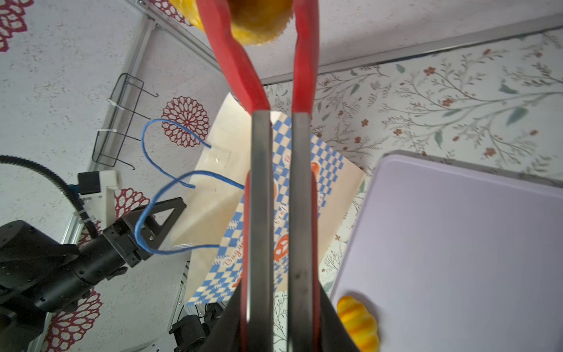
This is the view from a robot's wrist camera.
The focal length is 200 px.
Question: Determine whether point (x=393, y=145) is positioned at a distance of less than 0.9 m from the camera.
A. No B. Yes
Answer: B

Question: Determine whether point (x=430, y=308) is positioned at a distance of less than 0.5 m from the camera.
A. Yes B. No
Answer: A

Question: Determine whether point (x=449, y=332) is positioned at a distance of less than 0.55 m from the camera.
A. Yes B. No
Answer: A

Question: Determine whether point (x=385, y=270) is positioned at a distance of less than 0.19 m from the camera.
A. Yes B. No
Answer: B

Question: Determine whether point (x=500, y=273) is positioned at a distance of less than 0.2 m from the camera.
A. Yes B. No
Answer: B

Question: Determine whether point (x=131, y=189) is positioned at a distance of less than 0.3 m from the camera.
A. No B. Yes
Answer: A

